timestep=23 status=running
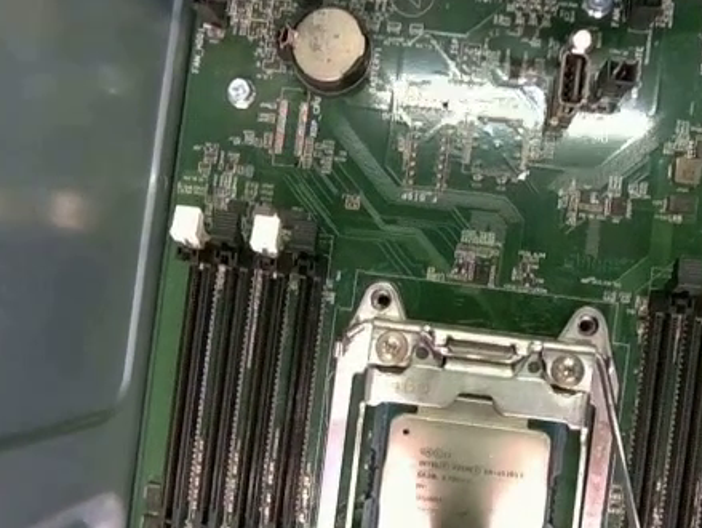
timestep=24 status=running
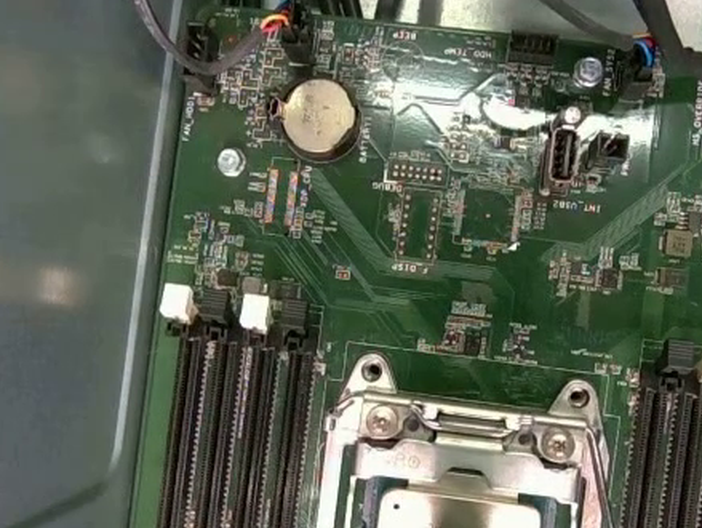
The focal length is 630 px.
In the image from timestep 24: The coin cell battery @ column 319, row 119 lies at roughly 17.4 centimetres from the camera.
